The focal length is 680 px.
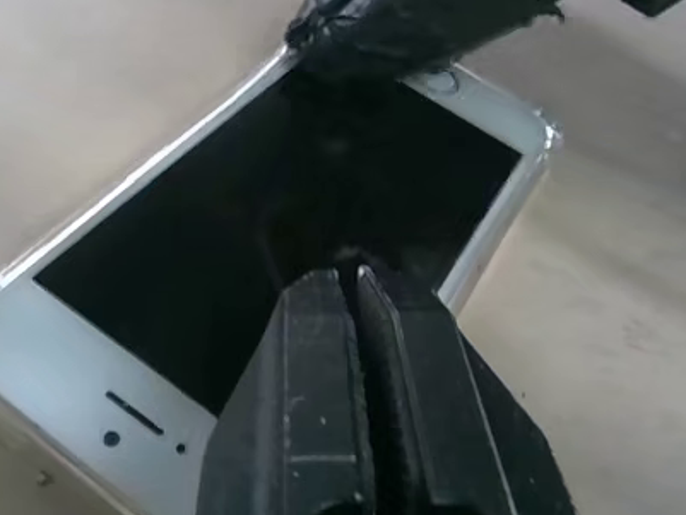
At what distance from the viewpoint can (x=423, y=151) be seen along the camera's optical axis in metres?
0.14

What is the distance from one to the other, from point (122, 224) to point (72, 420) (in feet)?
0.12

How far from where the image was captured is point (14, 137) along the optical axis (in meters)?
0.12

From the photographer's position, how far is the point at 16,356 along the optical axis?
9.5 centimetres

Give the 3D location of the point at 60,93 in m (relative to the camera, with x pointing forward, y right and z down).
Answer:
(0.127, -0.055, -0.032)

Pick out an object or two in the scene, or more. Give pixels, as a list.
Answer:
- white smartphone [257,247]

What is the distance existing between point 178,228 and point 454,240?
0.173ft

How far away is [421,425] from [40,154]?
90mm

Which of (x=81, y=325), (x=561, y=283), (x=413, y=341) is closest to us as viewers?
(x=413, y=341)

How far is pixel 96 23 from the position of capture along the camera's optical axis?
140 millimetres

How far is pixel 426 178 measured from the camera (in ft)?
0.46

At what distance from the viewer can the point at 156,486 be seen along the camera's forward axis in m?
0.09

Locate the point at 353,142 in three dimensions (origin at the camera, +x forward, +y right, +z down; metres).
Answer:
(0.138, 0.002, -0.023)

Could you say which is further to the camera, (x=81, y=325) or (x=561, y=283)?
(x=561, y=283)

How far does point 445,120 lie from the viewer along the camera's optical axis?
0.482 feet

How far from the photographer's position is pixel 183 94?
134 mm

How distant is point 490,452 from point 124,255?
71 millimetres

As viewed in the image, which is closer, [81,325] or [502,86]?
[81,325]
